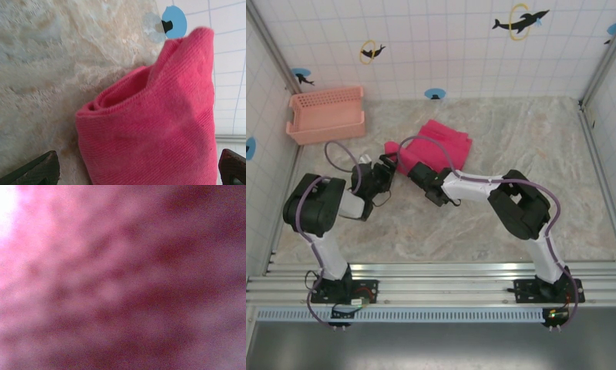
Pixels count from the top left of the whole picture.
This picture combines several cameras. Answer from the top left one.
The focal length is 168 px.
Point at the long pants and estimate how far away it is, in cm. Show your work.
Position in the image: (150, 138)
Edge pixels: (75, 118), (213, 114)
Size in pixels = √((213 - 75)² + (118 - 114)²) = 138 px
True size ≈ 8.5 cm
Distance = focal length × true size / size in pixels = 168 × 8.5 / 138 = 10.3 cm
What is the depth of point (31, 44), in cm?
10.0
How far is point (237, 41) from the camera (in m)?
0.414
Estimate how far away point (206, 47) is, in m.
0.083
